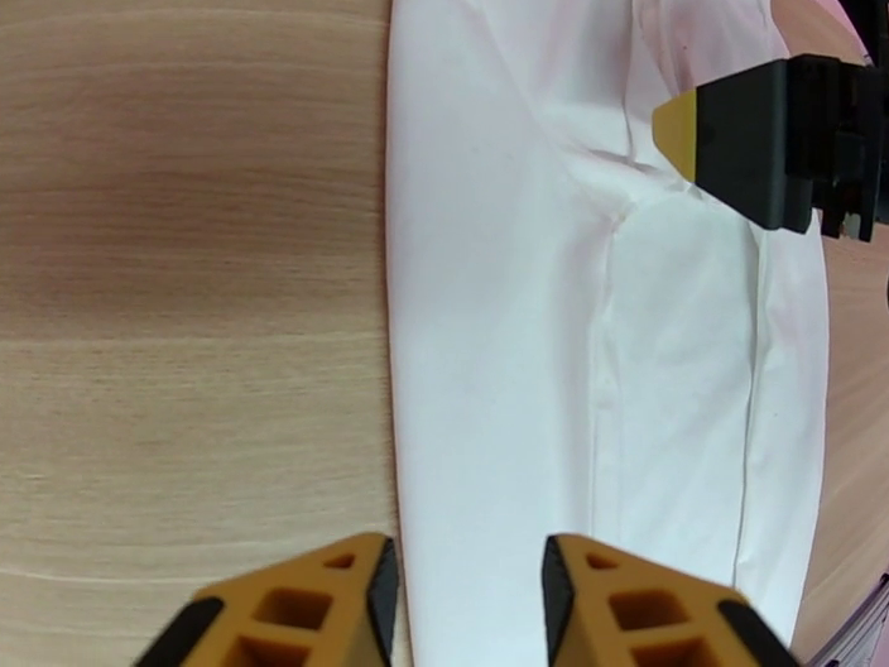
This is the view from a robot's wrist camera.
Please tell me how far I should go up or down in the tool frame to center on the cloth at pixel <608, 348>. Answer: down by 0.046 m
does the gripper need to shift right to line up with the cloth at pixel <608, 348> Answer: yep
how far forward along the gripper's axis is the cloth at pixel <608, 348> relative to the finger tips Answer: 0.139 m
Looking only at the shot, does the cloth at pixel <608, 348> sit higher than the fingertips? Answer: yep
